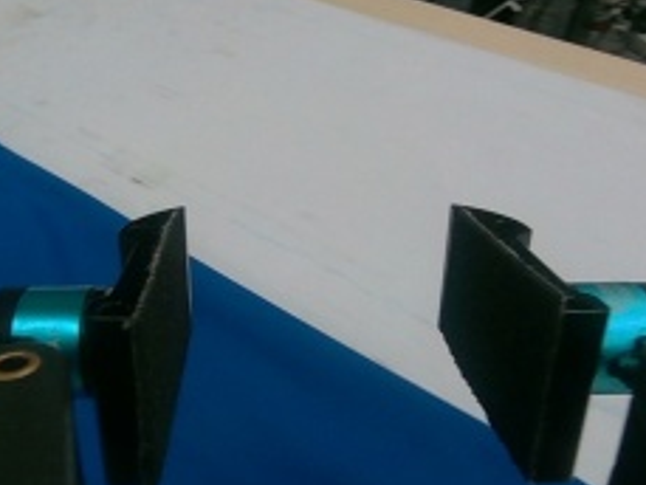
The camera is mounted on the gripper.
1. Please compare pixel (401, 263) and pixel (176, 1) and say which is nearer to the camera. Reply in plain English.
Comparing how far pixel (401, 263) and pixel (176, 1) are from the camera, the nearer is pixel (401, 263).
2. Please compare pixel (596, 297) and pixel (421, 187) and say which is nearer to the camera. Reply in plain English.
Comparing how far pixel (596, 297) and pixel (421, 187) are from the camera, the nearer is pixel (596, 297).
3. Please compare pixel (393, 215) and pixel (12, 35) and say which is nearer to the camera. Reply in plain English.
Comparing how far pixel (393, 215) and pixel (12, 35) are from the camera, the nearer is pixel (393, 215).
4. Looking at this photo, what's the depth of pixel (636, 246) (centimeters)? Reply in plain English.
From where the picture was taken, pixel (636, 246) is about 26 centimetres away.
5. how far pixel (12, 35) from pixel (393, 215)
[centimeters] Reply in plain English.
The estimated distance from pixel (393, 215) to pixel (12, 35) is 28 centimetres.
6. I'd like to know the distance between pixel (636, 246) and pixel (401, 263). [centimeters] Reply in plain English.
From pixel (636, 246) to pixel (401, 263) it is 10 centimetres.
7. Roughly how far is pixel (596, 297) from pixel (421, 187) in the actual scene (centimeters)? Reply in plain English.
The segment joining pixel (596, 297) and pixel (421, 187) has a length of 21 centimetres.
